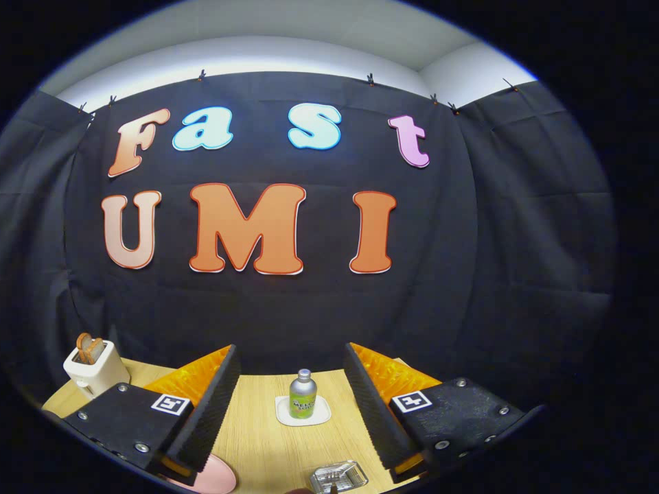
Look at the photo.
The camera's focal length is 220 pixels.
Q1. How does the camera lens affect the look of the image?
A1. Fisheye distortion with dark, rounded edges

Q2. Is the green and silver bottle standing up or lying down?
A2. The bottle is standing upright.

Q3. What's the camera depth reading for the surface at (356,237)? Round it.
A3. Around 27 inches.

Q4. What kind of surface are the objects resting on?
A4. A light wooden tabletop

